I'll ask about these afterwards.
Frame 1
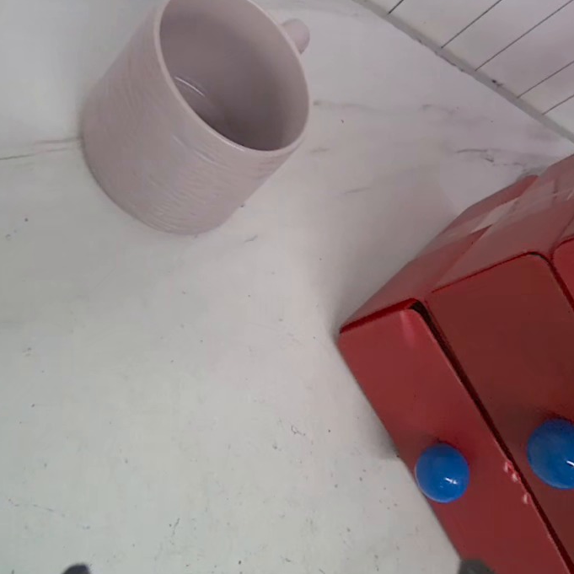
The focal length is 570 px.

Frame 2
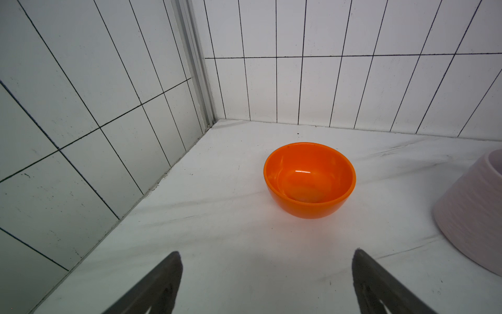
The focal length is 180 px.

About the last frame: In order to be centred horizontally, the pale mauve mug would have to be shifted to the left.
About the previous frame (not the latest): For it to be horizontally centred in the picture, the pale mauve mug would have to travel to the right.
